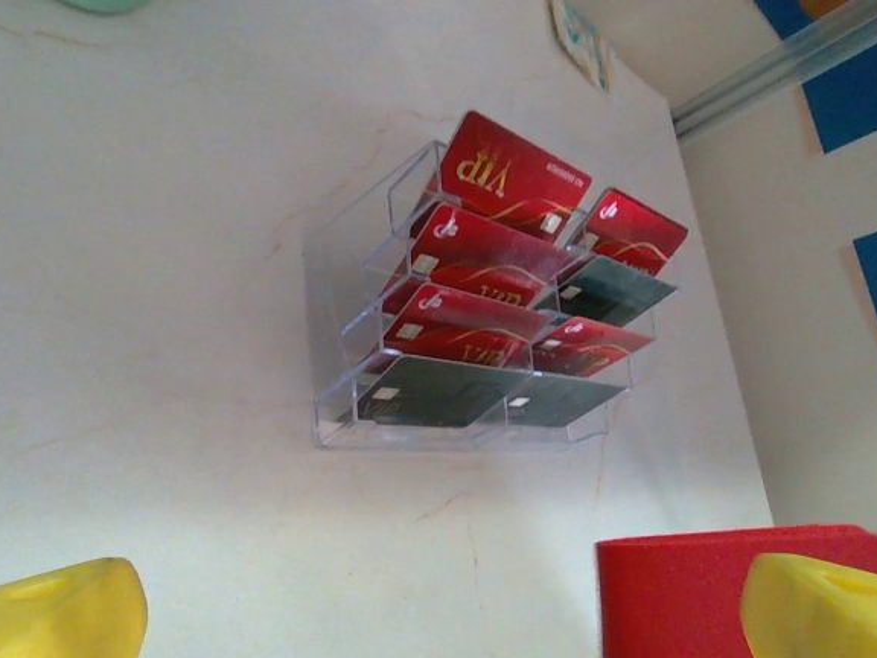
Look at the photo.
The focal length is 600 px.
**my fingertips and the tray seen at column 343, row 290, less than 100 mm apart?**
No

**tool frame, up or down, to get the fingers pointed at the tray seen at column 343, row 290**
Down

